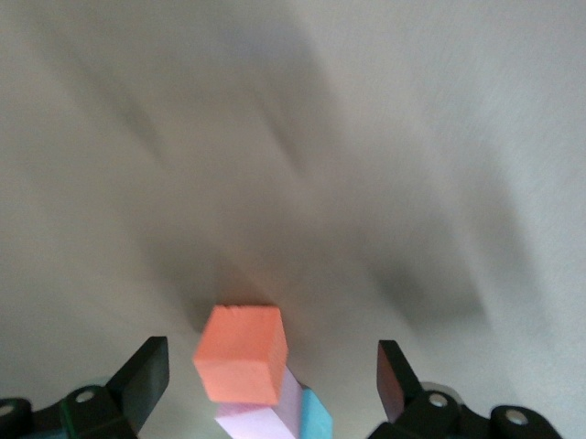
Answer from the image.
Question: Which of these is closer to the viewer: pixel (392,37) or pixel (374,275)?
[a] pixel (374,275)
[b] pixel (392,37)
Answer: b

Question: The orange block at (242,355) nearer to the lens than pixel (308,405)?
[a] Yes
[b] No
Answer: a

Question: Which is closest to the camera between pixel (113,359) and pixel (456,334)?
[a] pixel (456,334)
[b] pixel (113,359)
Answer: a

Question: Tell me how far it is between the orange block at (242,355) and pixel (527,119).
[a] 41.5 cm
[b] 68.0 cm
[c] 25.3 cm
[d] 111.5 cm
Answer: c

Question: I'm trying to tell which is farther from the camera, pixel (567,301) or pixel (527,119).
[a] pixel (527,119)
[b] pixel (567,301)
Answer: b

